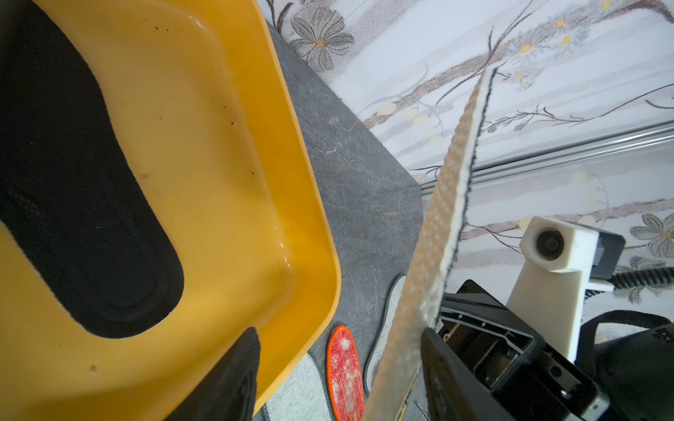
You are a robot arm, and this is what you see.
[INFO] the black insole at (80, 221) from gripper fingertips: 19.3 centimetres
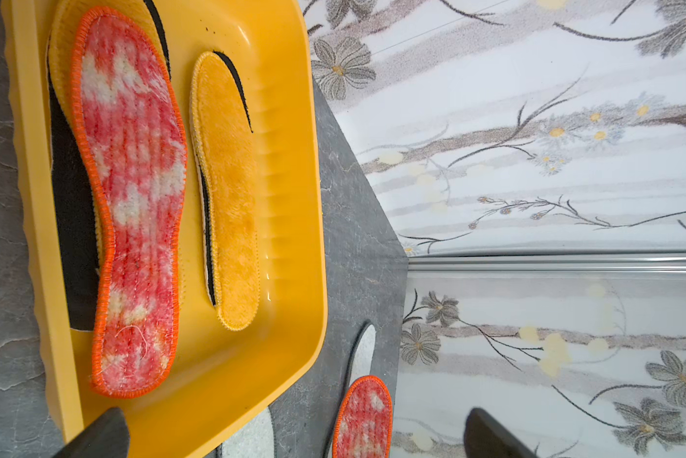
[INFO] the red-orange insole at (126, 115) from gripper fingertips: 20.3 centimetres
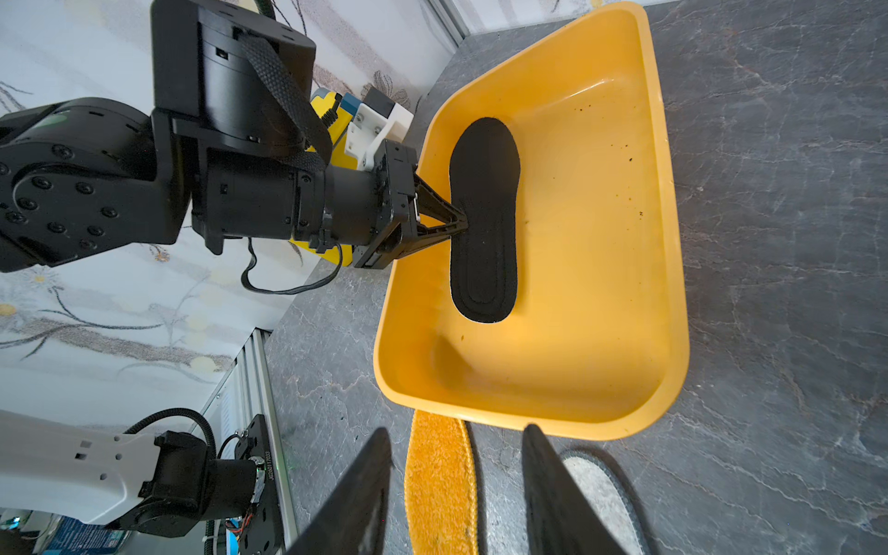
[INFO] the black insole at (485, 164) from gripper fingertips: 32.4 centimetres
